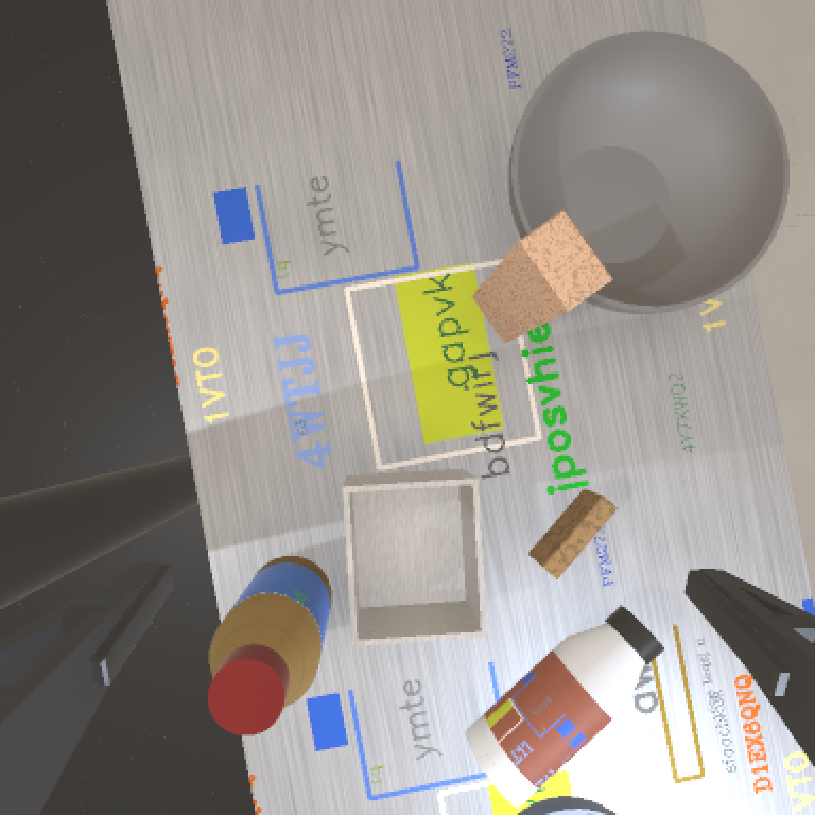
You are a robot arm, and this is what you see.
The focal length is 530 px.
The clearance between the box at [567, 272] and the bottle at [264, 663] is 6.9 inches.
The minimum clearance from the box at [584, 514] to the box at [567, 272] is 4.0 inches.
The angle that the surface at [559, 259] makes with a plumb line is 90 deg.
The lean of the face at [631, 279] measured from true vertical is 58 deg.
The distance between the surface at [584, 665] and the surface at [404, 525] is 4.8 inches.
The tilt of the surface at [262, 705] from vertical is 90 deg.
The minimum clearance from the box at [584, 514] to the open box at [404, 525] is 1.4 inches.
